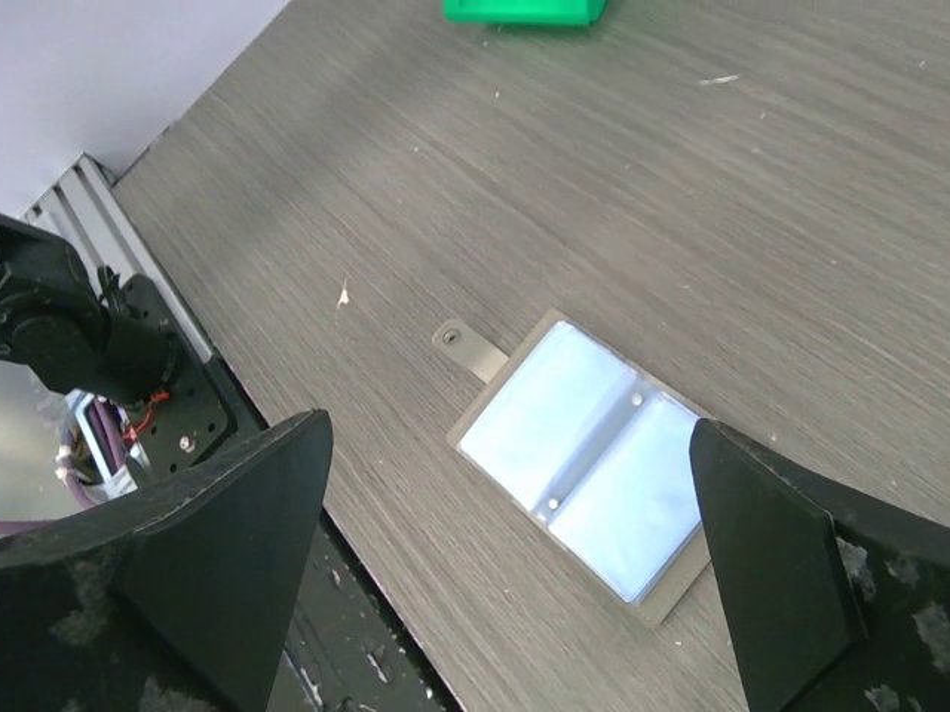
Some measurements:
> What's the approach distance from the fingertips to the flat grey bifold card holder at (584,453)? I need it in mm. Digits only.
99
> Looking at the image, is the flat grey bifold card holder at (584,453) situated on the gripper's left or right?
right
